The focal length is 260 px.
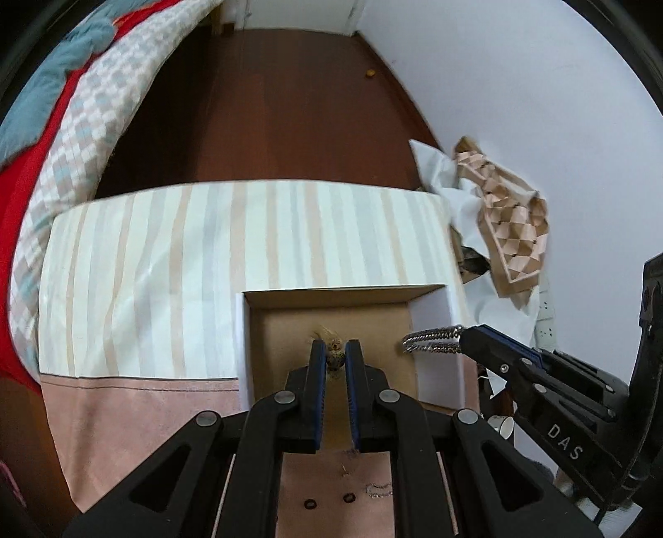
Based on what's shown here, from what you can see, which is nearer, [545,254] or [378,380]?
[378,380]

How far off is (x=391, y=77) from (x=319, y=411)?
1.677 m

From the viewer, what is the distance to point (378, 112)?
3.439 feet

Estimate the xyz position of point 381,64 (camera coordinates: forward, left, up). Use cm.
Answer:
(117.4, -30.8, 139.3)

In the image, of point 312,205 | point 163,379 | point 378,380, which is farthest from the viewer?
point 312,205

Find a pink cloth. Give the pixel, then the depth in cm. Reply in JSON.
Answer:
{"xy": [136, 409], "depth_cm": 17.2}

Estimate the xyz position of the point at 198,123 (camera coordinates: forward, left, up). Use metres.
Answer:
(0.775, 0.545, 0.639)

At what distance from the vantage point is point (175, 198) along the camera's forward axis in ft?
0.785

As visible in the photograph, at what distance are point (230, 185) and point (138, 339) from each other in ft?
0.640

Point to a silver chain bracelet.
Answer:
[430,340]

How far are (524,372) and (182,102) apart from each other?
1340 millimetres

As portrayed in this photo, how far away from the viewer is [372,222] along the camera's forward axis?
29.6cm

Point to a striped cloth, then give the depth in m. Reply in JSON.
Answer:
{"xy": [232, 240], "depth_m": 0.246}

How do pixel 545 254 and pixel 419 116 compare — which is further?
pixel 419 116

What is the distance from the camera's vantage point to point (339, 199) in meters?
0.293

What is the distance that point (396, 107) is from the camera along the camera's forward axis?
1.105 meters

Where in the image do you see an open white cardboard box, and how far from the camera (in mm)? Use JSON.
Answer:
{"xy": [433, 297], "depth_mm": 231}

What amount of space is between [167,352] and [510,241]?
0.816 metres

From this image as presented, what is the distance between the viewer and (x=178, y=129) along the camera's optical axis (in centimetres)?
74.5

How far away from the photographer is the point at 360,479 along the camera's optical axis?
211 millimetres

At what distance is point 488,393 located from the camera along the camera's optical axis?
2.156 ft
